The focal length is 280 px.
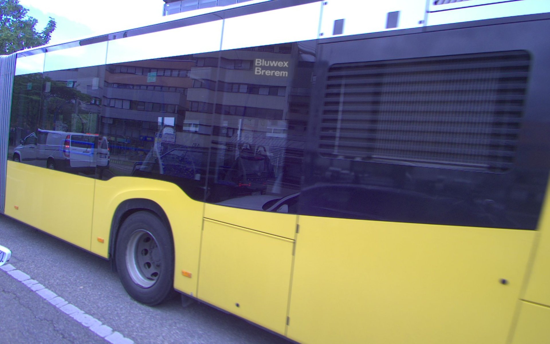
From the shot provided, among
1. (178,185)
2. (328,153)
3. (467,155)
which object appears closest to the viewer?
(467,155)

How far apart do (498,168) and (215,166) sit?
199 cm

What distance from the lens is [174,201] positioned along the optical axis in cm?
266

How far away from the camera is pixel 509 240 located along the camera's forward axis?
1.49 meters

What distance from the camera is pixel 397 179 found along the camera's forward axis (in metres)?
1.73

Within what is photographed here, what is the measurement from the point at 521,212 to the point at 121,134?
7.53 m

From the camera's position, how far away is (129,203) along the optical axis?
9.79 ft

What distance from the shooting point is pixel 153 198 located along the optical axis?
2.79 m

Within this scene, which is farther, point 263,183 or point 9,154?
point 9,154

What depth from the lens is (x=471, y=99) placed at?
1.63 metres

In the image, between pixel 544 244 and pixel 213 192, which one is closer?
pixel 544 244

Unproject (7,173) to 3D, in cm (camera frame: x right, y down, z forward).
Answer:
(-421, -10, 443)

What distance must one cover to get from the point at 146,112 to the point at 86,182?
3307 millimetres

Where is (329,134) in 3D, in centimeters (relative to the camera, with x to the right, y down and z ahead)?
(40, -32, 211)

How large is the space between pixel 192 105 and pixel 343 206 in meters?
4.27

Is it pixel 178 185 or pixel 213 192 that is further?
pixel 178 185

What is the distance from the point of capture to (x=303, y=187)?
2.05 meters

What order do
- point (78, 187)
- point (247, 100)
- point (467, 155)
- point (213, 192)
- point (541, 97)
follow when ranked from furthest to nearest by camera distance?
1. point (247, 100)
2. point (78, 187)
3. point (213, 192)
4. point (467, 155)
5. point (541, 97)

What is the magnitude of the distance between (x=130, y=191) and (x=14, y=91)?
11.4 feet

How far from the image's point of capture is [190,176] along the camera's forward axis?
318 cm

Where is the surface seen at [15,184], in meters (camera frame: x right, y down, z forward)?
(-3.99, 0.07, 4.33)

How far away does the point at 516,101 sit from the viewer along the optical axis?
1639 millimetres

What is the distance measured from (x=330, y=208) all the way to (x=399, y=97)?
82cm
